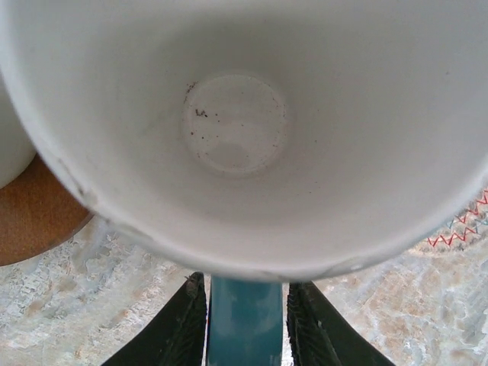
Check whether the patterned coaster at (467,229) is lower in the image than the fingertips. No.
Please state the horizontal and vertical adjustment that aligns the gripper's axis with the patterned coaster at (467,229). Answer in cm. Move the gripper 12.0 centimeters to the right and 2.2 centimeters down.
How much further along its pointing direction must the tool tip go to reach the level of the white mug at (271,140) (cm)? Looks like 6.7 centimeters.
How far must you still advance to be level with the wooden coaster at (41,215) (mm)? 39 millimeters from the fingertips.
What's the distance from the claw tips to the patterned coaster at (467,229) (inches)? It's 5.4 inches.
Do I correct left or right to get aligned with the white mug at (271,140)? Hmm, right.
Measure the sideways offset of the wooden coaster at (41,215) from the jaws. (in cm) Probably 9.0 centimeters to the left.
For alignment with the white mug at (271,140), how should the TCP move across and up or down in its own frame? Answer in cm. The alignment correction needed for the white mug at (271,140) in gripper coordinates is 1.2 centimeters to the right and 2.6 centimeters up.
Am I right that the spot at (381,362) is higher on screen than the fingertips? No.
